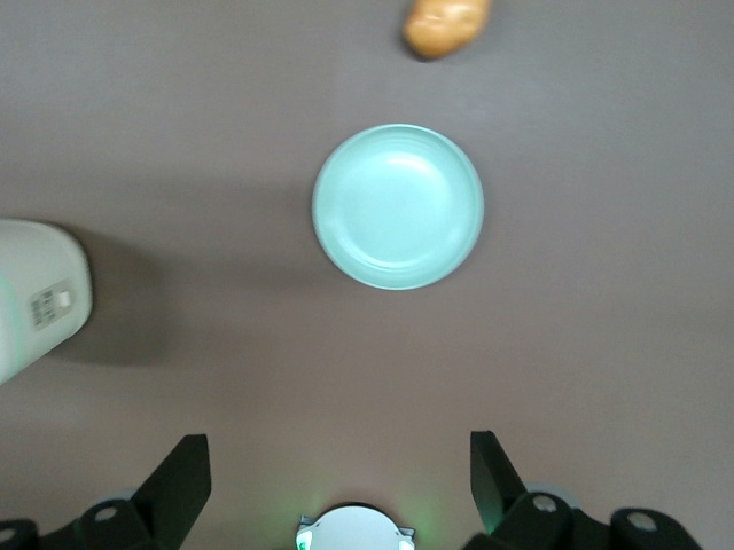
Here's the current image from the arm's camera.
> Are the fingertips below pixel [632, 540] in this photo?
No
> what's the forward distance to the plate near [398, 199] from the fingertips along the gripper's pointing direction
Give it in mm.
Approximately 399 mm
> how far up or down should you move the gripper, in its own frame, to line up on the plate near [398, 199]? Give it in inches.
Up by 3.8 in
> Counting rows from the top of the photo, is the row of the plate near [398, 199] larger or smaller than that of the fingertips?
Smaller
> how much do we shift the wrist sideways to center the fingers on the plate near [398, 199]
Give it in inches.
Right by 1.6 in
